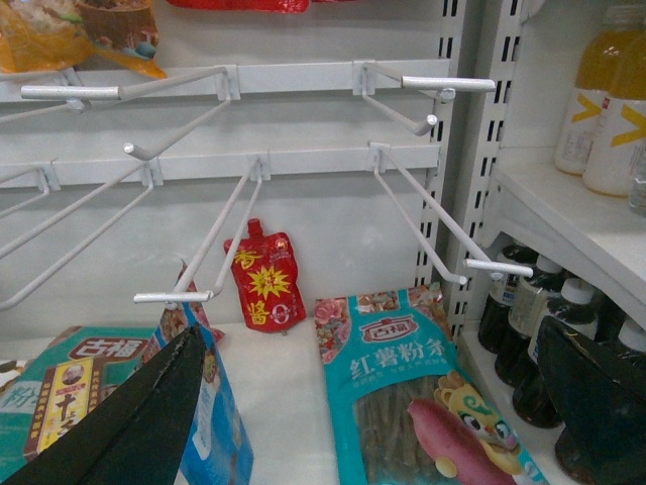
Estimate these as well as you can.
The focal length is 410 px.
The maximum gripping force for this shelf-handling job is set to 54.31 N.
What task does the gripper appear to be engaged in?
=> The gripper appears to be reaching toward packaged goods on a store shelf, possibly to pick or arrange them.
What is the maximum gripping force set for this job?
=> The maximum gripping force is set to 54.31 N.
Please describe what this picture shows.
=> The picture shows a white store shelf with mostly empty hanging hooks, several packaged food items and a red pouch beneath them, bottles on the shelves to the right, and dark gripper fingers in the foreground.
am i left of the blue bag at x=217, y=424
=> Nope.
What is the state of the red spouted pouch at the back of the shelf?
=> Upright, with its cap on
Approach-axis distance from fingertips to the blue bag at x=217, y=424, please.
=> The remaining forward travel before the fingers are even with the blue bag at x=217, y=424 is 16.5 cm.
